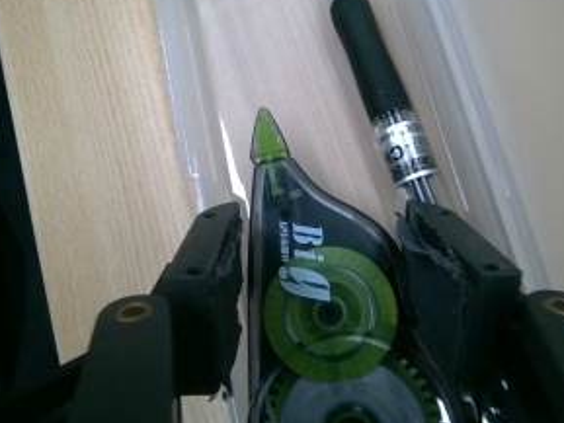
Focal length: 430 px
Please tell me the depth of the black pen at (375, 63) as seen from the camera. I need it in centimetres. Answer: 11.5 cm
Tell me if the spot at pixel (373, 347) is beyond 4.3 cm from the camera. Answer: Yes
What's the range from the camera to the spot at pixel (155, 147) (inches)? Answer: 5.4 in
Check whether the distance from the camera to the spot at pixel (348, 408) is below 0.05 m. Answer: No
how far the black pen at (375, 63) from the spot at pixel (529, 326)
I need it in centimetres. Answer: 7.9 cm
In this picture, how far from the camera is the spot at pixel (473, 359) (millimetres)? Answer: 70 mm
